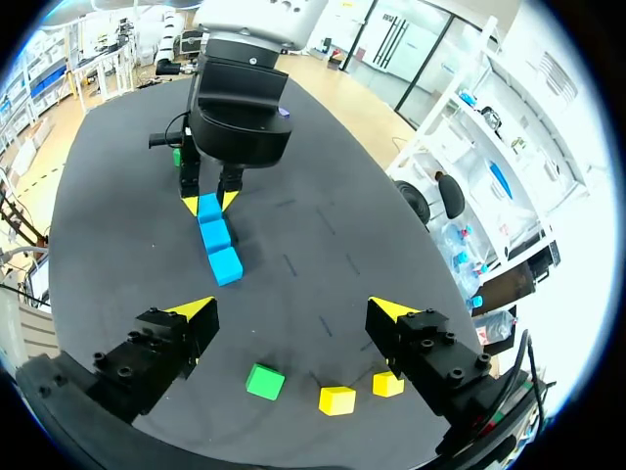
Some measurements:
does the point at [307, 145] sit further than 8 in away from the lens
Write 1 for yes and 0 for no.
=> 1
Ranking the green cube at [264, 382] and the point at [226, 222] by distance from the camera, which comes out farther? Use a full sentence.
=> Checking the green cube at [264, 382] against the point at [226, 222], the farther from the camera turns out to be the point at [226, 222].
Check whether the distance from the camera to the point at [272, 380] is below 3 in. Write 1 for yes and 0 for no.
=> 0
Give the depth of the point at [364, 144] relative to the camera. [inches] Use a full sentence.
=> The depth of the point at [364, 144] is 73.4 in.
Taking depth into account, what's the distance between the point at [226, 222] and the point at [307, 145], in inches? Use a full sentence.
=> The Euclidean distance from the point at [226, 222] to the point at [307, 145] measures 9.2 in.
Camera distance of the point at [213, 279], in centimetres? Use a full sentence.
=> In this image, the depth of the point at [213, 279] is roughly 22.3 cm.
